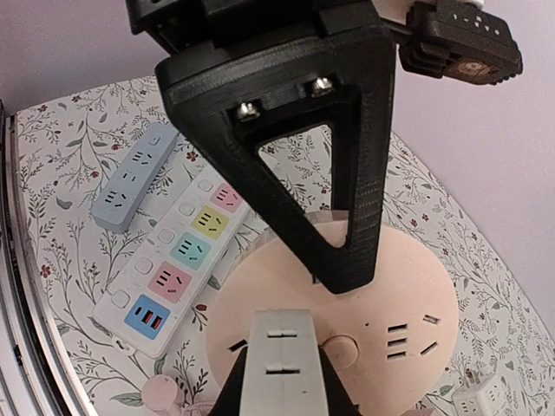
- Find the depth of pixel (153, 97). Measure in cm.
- 46.1 cm
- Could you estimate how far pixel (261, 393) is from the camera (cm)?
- 6.2 cm
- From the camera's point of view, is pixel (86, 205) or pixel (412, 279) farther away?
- pixel (86, 205)
